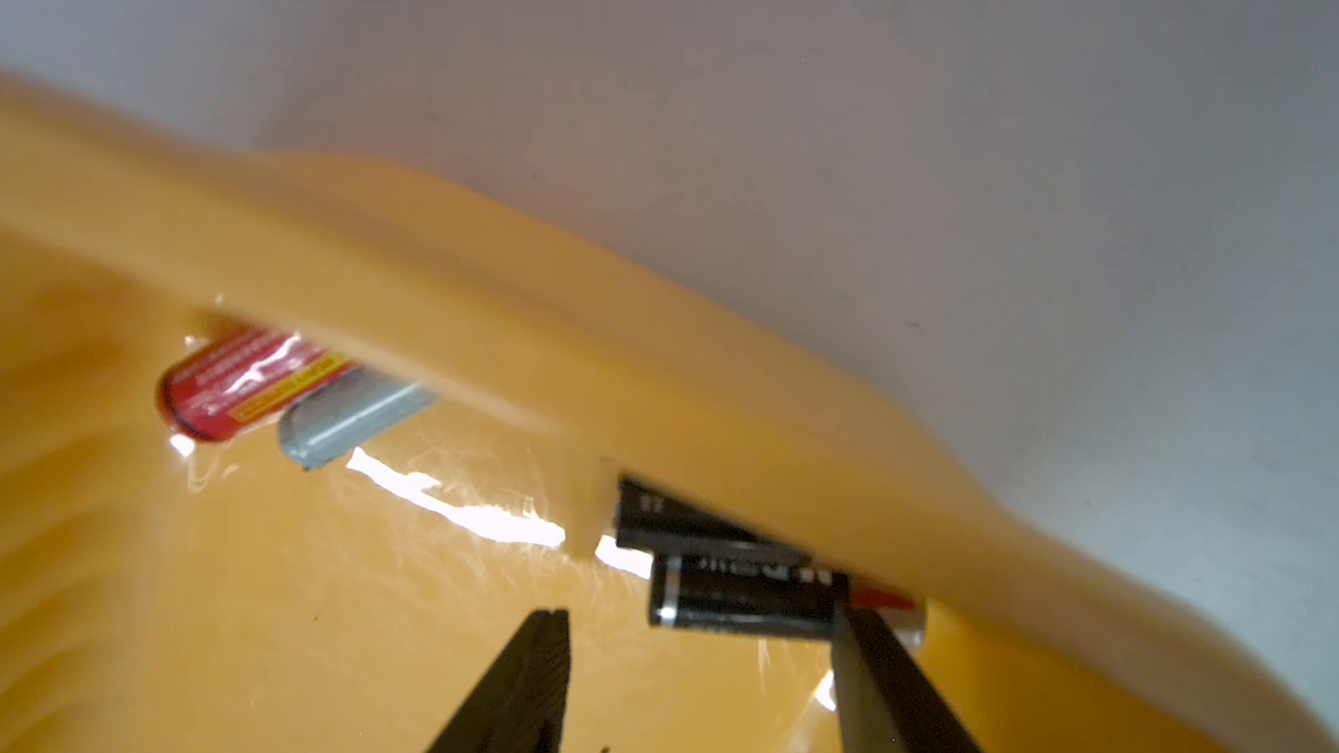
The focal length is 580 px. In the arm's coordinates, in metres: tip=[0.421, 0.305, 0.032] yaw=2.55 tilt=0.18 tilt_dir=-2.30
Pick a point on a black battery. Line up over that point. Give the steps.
Black battery: at (741, 595)
Spot straight below the gripper: (696, 640)
Offset right in the image ≈ 0.007 m
Offset up in the image ≈ 0.008 m
Image right, in the arm's axes = (cos(yaw), sin(yaw)) = (cos(2.55), sin(2.55)) = (-0.830, 0.558)
Image up, in the arm's axes = (-sin(yaw), cos(yaw)) = (-0.558, -0.830)
Move = offset right × image right + offset up × image up = 0.007 × (-0.830, 0.558) + 0.008 × (-0.558, -0.830) = (-0.010, -0.003) m
Goal = tip + move = (0.421, 0.305) + (-0.010, -0.003) = (0.411, 0.302) m
Length of the move = √((-0.010)² + (-0.003)²) = 0.010 m
Lined up to begin with (within 0.02 m)? 0.010 < 0.02, so yes
